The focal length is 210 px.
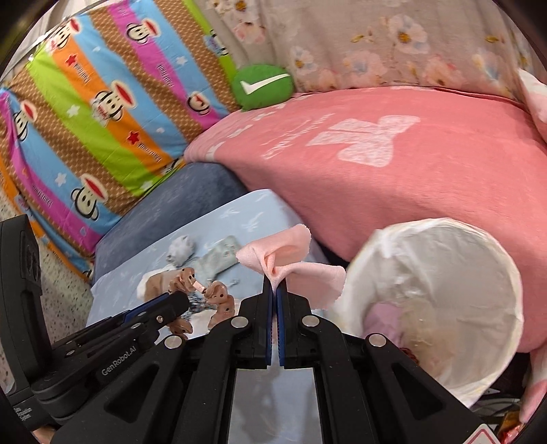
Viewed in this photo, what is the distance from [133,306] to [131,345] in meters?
0.396

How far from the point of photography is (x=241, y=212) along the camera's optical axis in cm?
45.5

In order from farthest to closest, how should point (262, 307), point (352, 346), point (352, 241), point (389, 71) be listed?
point (389, 71) → point (352, 241) → point (262, 307) → point (352, 346)

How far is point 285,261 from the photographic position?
0.131 meters

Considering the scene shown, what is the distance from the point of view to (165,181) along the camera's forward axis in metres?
0.972

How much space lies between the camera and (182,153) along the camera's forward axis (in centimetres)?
99.8

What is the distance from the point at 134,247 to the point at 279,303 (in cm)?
72.1

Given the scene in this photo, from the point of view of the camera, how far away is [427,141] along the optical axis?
0.316m

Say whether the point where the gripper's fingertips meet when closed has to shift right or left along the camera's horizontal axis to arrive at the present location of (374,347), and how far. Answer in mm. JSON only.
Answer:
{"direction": "right", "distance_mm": 35}

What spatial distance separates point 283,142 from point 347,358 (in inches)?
21.49

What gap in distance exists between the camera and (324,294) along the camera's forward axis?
0.132m

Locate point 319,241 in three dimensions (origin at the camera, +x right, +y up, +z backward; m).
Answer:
(0.114, -0.031, -0.532)

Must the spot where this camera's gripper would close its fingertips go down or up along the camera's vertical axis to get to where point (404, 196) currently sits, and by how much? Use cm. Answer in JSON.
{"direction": "up", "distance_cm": 8.6}

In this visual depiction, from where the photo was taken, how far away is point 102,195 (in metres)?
0.747

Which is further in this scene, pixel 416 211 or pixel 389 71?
pixel 389 71

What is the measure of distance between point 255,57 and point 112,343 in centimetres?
138.2

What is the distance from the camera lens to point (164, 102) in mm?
800

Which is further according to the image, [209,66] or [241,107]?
[241,107]

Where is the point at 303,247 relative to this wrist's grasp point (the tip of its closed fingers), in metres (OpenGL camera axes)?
(0.017, 0.025, -0.006)

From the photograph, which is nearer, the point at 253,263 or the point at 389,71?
the point at 253,263

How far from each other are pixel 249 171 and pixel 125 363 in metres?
0.597

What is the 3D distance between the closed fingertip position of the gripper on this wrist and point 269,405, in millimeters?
158

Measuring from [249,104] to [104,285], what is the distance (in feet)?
3.723

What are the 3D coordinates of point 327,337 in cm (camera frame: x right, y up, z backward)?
(1.9, -3.9, -6.8)

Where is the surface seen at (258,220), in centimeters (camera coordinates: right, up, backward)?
(-3.2, 1.9, -41.1)

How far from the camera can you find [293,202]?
1.723 feet

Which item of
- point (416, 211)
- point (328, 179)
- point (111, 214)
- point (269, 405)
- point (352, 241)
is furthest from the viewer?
point (111, 214)
